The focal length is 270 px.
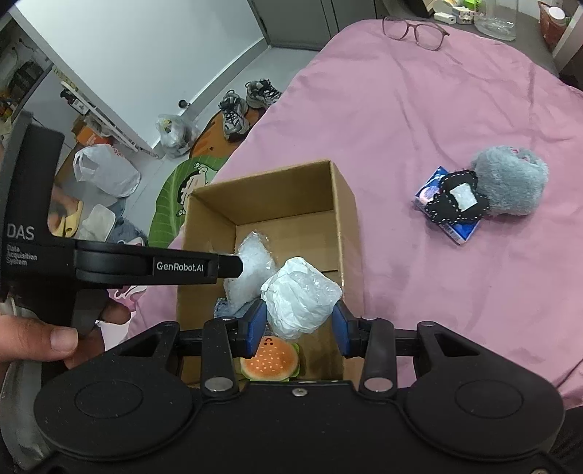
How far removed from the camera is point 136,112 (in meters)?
0.978

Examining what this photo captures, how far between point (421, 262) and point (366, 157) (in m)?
0.150

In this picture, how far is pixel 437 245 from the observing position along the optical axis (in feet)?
0.868

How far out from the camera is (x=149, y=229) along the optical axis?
1.045 meters

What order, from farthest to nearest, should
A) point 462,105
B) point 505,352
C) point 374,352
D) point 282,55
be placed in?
point 282,55, point 462,105, point 505,352, point 374,352

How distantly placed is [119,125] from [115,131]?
111 millimetres

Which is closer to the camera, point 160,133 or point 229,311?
point 229,311

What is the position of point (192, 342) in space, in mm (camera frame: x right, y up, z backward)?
(-38, -36, -87)

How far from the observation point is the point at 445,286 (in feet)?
0.813

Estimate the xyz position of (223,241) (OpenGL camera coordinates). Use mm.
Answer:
(-91, 0, -320)

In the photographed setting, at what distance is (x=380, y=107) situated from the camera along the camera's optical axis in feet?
1.143

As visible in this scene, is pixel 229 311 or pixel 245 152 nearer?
pixel 229 311

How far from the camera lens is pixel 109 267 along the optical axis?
0.325 ft

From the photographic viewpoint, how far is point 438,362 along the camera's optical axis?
0.204 feet

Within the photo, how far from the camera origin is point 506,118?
0.932ft

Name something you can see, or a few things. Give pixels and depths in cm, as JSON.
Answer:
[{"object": "bed", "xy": [418, 109], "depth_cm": 32.7}, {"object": "white crumpled wad", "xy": [300, 297], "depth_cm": 13.9}]

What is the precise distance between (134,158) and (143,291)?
2.828ft

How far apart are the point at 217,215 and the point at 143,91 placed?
3.580 feet
